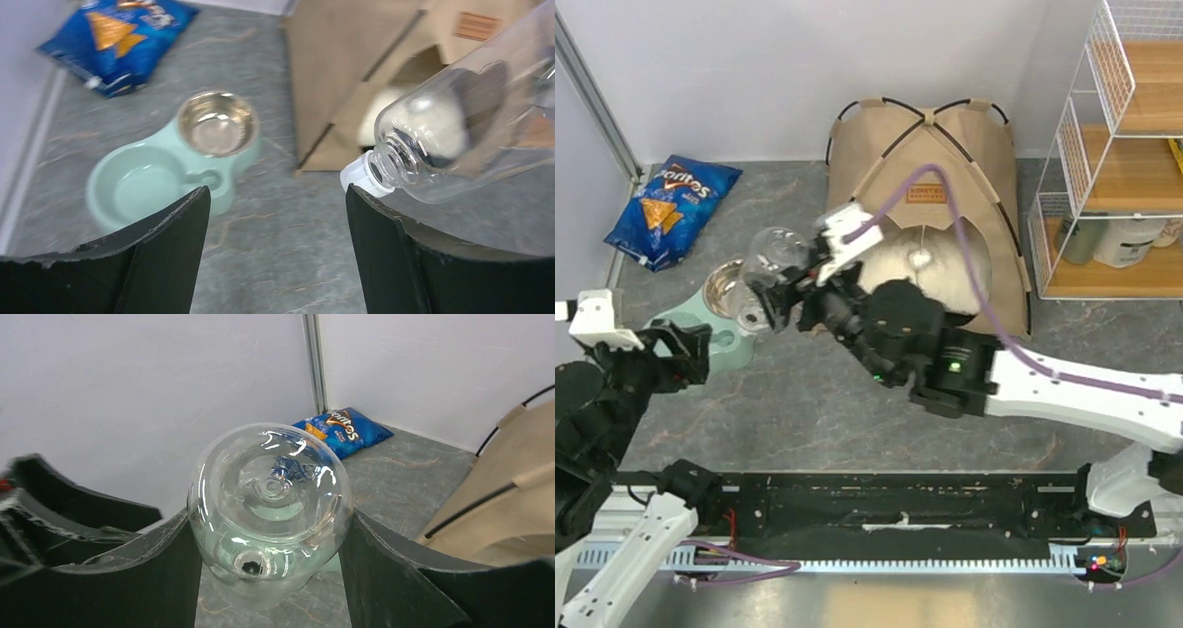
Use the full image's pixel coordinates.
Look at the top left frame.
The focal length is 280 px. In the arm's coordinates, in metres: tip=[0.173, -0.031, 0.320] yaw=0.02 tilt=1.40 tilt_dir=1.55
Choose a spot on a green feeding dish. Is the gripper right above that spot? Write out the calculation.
Green feeding dish: at (104, 171)
Spot straight below the gripper: (232, 272)
Gap right in the image ≈ -0.193 m
Gap up in the image ≈ 0.123 m
Image right, in the arm's axes = (cos(yaw), sin(yaw)) = (cos(0.02), sin(0.02)) = (1.000, 0.020)
Image up, in the arm's axes = (-sin(yaw), cos(yaw)) = (-0.020, 1.000)
Move = gap right × image right + gap up × image up = -0.193 × (1.000, 0.020) + 0.123 × (-0.020, 1.000) = (-0.195, 0.119) m
Target = tip + move = (0.173, -0.031) + (-0.195, 0.119) = (-0.022, 0.088) m
Length of the move = √((-0.195)² + 0.119²) = 0.228 m
Lined up (within 0.02 m)? 0.228 ≥ 0.02, so no
